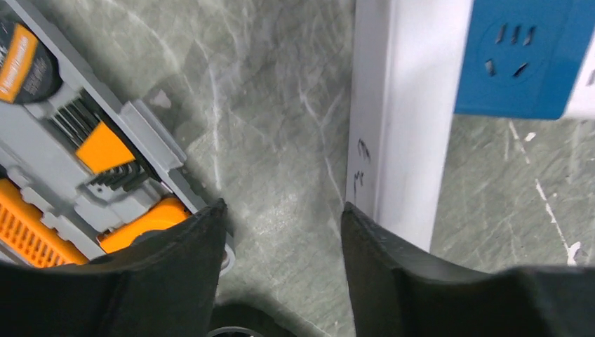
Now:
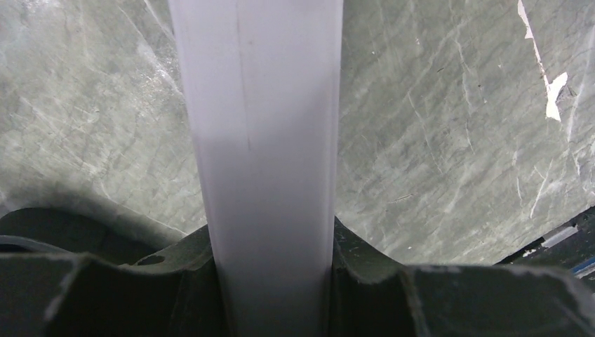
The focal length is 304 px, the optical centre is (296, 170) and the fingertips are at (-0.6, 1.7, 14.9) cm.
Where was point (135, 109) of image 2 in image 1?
[314, 251]
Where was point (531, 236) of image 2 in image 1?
out of view
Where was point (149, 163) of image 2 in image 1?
[310, 280]
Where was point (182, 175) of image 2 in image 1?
[327, 289]
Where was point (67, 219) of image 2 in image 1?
[258, 313]
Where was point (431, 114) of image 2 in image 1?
[489, 261]
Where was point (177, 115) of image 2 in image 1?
[336, 255]
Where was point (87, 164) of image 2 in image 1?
[274, 279]
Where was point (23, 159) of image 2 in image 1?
[240, 274]
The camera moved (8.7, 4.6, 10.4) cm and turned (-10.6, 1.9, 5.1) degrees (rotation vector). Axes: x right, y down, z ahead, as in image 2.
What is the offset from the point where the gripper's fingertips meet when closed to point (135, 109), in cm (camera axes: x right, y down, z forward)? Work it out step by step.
In image 1: (314, 251)
Lens distortion: small
With the camera's turn undone = (314, 251) rotated by (10.6, -1.9, -5.1) degrees = (308, 192)
Shift in x = 308 - 135 = 173 px
Pixels from centre = 308 - 296 = 12 px
Depth = (focal length * move right - pixels from centre * move ahead) / shift = (304 * 8.7 - 12 * 10.4) / 173 = (2644.8 - 124.8) / 173 = 2520 / 173 = 14.6 cm
Right of the camera = (x - centre x) * depth / focal length = (135 - 296) * 14.6 / 304 = -7.7 cm
Down from the camera = (y - centre y) * depth / focal length = (109 - 170) * 14.6 / 304 = -2.9 cm
Offset = (right, down, depth) - fingertips = (-7.7, -2.9, 14.6) - (-0.6, 1.7, 14.9) = (-7.1, -4.6, -0.3) cm
Is that point where the fingertips would close? no
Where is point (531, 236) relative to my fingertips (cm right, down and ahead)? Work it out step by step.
In image 1: out of view, so can't triangulate
Depth ~ 24.5 cm
Right of the camera ~ 19.2 cm
Down from the camera ~ 5.4 cm
Offset = (right, down, depth) - fingertips = (19.2, 5.4, 24.5) - (-0.6, 1.7, 14.9) = (19.8, 3.7, 9.6) cm
Is that point where the fingertips would close? no
